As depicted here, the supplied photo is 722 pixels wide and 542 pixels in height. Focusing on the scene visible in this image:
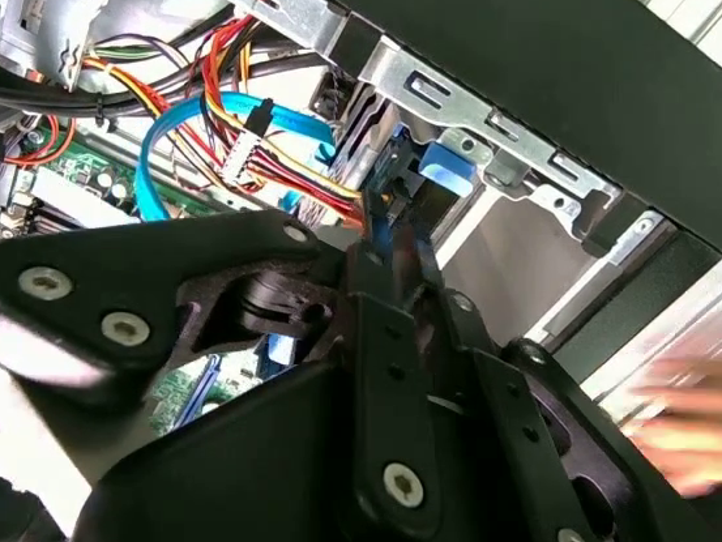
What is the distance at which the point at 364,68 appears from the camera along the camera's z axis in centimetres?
13.0

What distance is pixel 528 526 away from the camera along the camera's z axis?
0.07 metres

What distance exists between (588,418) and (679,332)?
1.165ft

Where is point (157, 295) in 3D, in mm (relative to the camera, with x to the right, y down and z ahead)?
(-31, 4, 77)

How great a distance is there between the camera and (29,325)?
0.06 m

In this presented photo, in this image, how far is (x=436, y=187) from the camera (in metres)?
0.16

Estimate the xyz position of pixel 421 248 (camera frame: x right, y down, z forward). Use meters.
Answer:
(0.017, -0.006, 0.144)

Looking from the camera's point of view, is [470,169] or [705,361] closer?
[470,169]

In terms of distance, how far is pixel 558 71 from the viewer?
0.415 feet

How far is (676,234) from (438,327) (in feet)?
0.28

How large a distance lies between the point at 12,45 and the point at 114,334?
0.732ft

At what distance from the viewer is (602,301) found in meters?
0.17

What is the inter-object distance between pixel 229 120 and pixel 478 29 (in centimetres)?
7.1

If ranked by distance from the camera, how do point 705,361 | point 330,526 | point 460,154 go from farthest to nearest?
point 705,361, point 460,154, point 330,526

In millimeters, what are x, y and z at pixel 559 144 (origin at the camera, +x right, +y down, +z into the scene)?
(52, -33, 136)

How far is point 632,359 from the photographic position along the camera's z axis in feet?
1.34

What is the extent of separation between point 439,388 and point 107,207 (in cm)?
26.5

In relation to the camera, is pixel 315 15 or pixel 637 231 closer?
pixel 315 15

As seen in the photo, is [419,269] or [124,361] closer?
[124,361]

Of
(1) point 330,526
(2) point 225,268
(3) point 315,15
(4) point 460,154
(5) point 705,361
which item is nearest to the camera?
(1) point 330,526

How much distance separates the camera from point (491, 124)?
0.14 metres

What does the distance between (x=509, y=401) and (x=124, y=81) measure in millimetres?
214

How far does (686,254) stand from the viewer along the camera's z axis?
155 mm
